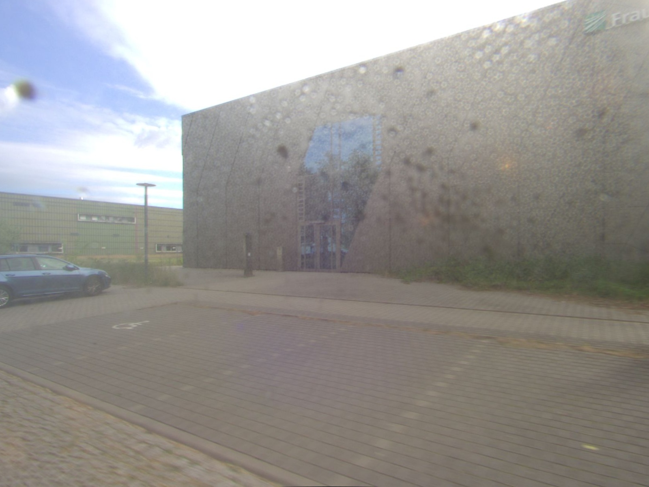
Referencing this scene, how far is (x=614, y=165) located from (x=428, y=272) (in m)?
7.28

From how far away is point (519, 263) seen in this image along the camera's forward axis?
12822 mm

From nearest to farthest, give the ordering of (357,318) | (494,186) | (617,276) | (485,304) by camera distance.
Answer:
1. (357,318)
2. (485,304)
3. (617,276)
4. (494,186)

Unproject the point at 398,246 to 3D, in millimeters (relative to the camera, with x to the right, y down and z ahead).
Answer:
(3419, 157, 18299)

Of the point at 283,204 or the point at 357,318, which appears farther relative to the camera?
the point at 283,204

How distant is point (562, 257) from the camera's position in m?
14.7

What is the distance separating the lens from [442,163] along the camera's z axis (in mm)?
17235

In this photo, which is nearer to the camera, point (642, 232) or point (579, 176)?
point (642, 232)

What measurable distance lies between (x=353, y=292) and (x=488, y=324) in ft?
17.5

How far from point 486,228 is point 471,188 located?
172cm

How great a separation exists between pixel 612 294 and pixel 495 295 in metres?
2.76

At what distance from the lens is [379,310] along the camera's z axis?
9.58 m

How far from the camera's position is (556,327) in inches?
290

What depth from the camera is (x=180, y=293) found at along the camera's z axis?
13.4 m

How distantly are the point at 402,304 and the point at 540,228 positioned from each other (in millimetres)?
8182

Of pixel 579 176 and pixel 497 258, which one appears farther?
pixel 497 258

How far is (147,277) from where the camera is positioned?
16966 mm

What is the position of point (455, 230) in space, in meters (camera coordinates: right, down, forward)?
(5.58, -0.52, 16.88)

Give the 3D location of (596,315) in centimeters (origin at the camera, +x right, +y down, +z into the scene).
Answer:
(576, 147, 836)

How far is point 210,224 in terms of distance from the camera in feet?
84.3

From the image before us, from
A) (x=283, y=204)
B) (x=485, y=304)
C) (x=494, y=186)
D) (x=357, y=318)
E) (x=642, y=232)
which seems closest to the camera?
(x=357, y=318)

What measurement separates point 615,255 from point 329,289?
10.0 metres

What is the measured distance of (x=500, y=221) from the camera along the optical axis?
15.9 m
